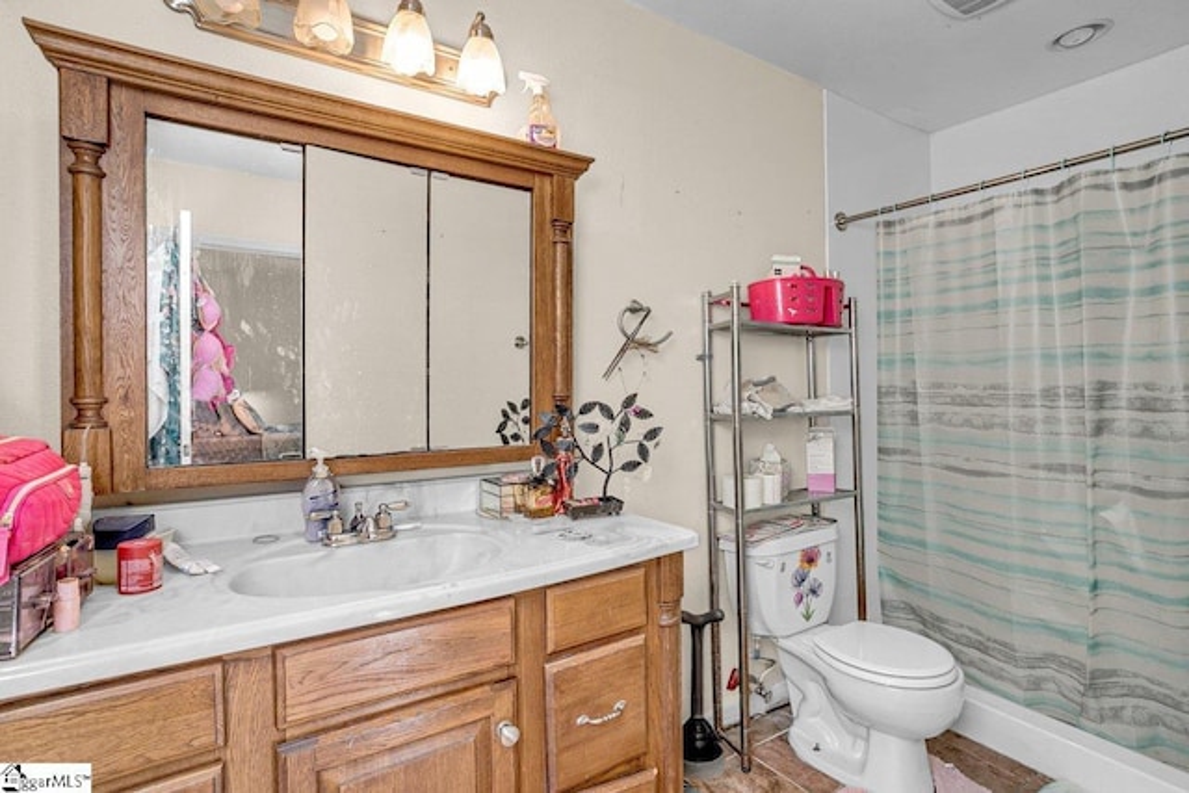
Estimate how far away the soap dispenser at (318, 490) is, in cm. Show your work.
Opposite edges: (320, 450), (320, 542)
Actual span ~ 20.6 cm
Span in pixels = 542 - 450 = 92 px
Focal length ~ 600 px
Distance from the camera = focal length * actual span / span in pixels = 600 * 20.6 / 92 = 134.3 cm
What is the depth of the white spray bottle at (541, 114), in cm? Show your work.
Opposite edges: (537, 73), (541, 146)
Actual span ~ 20.3 cm
Span in pixels = sqrt((541 - 537)**2 + (146 - 73)**2) = 73 px
Distance from the camera = focal length * actual span / span in pixels = 600 * 20.3 / 73 = 166.8 cm
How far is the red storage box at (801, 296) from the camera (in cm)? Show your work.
Opposite edges: (746, 291), (844, 297)
Actual span ~ 33.4 cm
Span in pixels = sqrt((844 - 746)**2 + (297 - 291)**2) = 98 px
Distance from the camera = focal length * actual span / span in pixels = 600 * 33.4 / 98 = 204.5 cm
